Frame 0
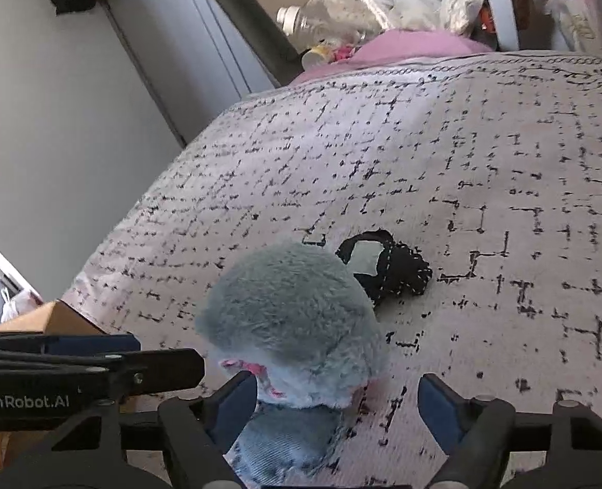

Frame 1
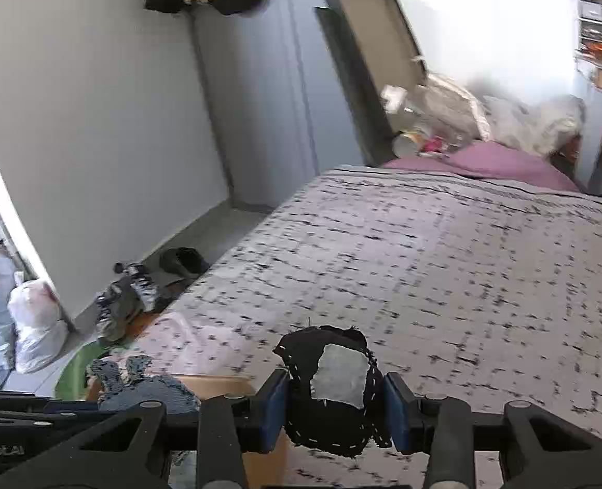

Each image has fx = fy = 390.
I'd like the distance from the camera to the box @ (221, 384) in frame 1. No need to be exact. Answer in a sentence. The box @ (221, 384) in frame 1 sits 0.26 m from the camera.
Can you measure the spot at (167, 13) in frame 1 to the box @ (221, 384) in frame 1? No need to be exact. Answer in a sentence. The vector from the spot at (167, 13) in frame 1 to the box @ (221, 384) in frame 1 has a length of 1.55 m.
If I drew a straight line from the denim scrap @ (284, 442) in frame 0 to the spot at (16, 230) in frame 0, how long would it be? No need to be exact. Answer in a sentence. A straight line from the denim scrap @ (284, 442) in frame 0 to the spot at (16, 230) in frame 0 would be 1.38 m long.
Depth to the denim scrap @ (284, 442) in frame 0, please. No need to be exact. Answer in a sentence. Along the camera's viewing axis, the denim scrap @ (284, 442) in frame 0 is 0.18 m out.
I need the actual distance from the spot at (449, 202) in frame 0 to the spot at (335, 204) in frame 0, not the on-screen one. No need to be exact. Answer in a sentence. distance from the spot at (449, 202) in frame 0 to the spot at (335, 204) in frame 0 is roughly 0.11 m
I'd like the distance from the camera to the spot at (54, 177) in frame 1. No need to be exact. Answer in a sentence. The spot at (54, 177) in frame 1 is at a depth of 1.11 m.
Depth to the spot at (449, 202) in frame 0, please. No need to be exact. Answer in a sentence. The spot at (449, 202) in frame 0 lies at roughly 0.27 m from the camera.
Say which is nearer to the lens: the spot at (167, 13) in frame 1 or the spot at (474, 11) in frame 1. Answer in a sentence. Looking at the spot at (167, 13) in frame 1 and the spot at (474, 11) in frame 1, the camera sits closer to the spot at (474, 11) in frame 1.
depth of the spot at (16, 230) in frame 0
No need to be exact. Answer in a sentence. Relative to the camera, the spot at (16, 230) in frame 0 sits at a depth of 1.11 m.
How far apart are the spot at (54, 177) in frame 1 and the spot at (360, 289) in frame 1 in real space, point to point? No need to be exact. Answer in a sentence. The spot at (360, 289) in frame 1 lies at a distance from the spot at (54, 177) in frame 1 of about 1.16 m.
